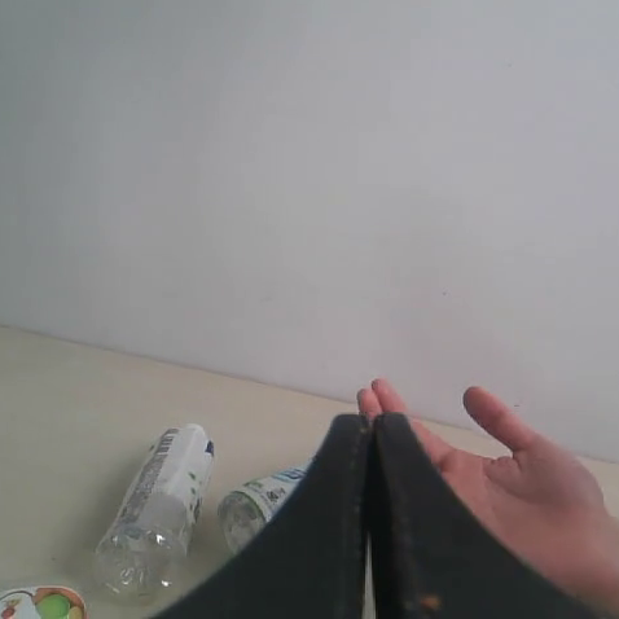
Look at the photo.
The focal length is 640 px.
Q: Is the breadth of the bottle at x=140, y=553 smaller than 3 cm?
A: no
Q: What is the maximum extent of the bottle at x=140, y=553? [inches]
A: It's 6.7 in long.
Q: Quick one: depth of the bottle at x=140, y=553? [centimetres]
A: That's 48.2 cm.
